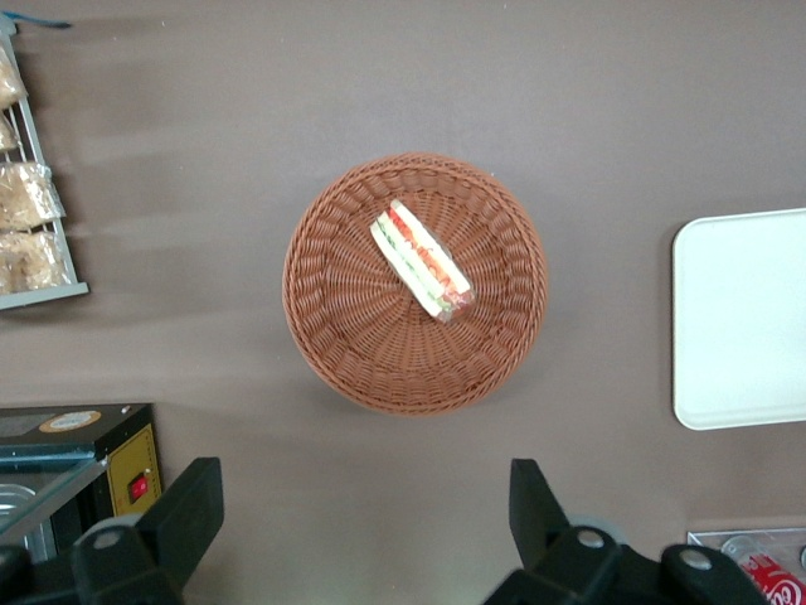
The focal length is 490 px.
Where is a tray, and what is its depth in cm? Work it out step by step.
Location: (739, 264)
Edge pixels: (739, 214), (739, 425)
Span in pixels = 425 - 214 = 211 px
Physical span ~ 26.5 cm
Depth = focal length * physical span / span in pixels = 490 * 26.5 / 211 = 61.5 cm
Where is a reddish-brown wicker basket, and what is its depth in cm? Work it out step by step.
Location: (359, 327)
Edge pixels: (298, 225), (531, 342)
Span in pixels = sqrt((531 - 298)**2 + (342 - 225)**2) = 261 px
Physical span ~ 29.0 cm
Depth = focal length * physical span / span in pixels = 490 * 29.0 / 261 = 54.4 cm
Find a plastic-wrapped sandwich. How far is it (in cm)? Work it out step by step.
Location: (416, 255)
Edge pixels: (401, 277), (441, 246)
Span in pixels = sqrt((441 - 401)**2 + (277 - 246)**2) = 51 px
Physical span ~ 5.1 cm
Depth = focal length * physical span / span in pixels = 490 * 5.1 / 51 = 49.0 cm
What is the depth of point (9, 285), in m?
0.546
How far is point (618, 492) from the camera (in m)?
0.642
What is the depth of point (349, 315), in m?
0.593
